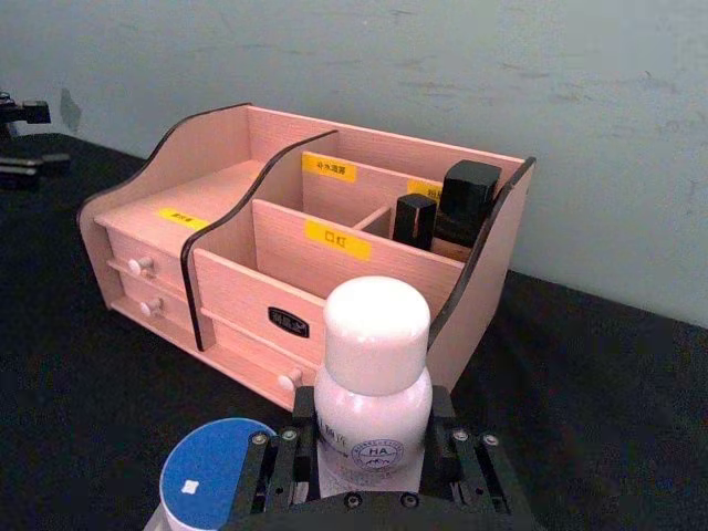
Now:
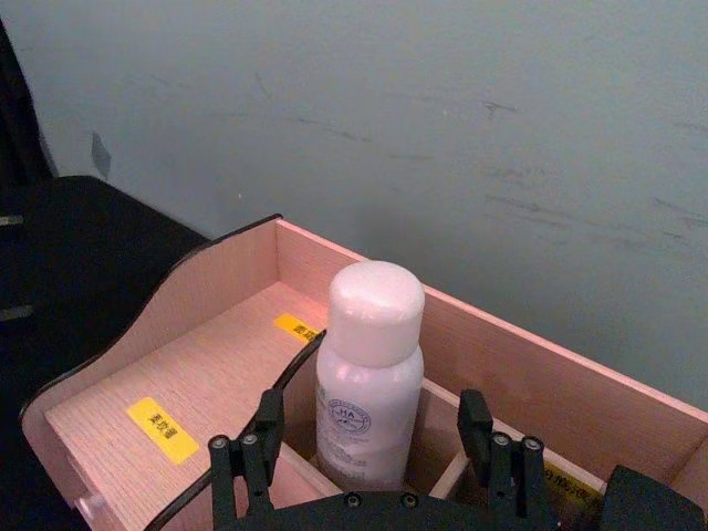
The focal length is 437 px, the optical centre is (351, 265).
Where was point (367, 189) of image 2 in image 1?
[313, 95]
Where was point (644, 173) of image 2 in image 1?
[493, 46]
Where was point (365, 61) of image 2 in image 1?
out of view
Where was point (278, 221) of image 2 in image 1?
[249, 107]
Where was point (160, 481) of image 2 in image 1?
[188, 237]
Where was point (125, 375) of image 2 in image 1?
[147, 200]
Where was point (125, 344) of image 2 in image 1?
[145, 178]
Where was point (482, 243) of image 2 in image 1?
[399, 121]
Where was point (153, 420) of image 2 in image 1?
[174, 216]
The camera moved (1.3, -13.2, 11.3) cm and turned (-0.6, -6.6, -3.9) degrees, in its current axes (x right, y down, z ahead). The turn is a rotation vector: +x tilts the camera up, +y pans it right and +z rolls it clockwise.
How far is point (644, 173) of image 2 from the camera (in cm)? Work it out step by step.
Match in image 1: (493, 46)
Lens distortion: small
Corrected for the turn = (493, 46) rotated by (0.6, 6.6, 3.9) degrees = (568, 42)
Shift in y = 42 - 173 = -131 px
Pixels from centre = 42 - 265 = -223 px
Depth = (focal length * move down - pixels from centre * move ahead) / shift = (437 * (-13.2) - (-223) * 11.3) / (-131) = (-5768.4 - (-2519.9)) / (-131) = -3248.5 / (-131) = 24.8 cm
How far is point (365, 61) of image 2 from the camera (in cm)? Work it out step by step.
Match in image 1: out of view, so can't triangulate
Depth by eye: about 32.2 cm
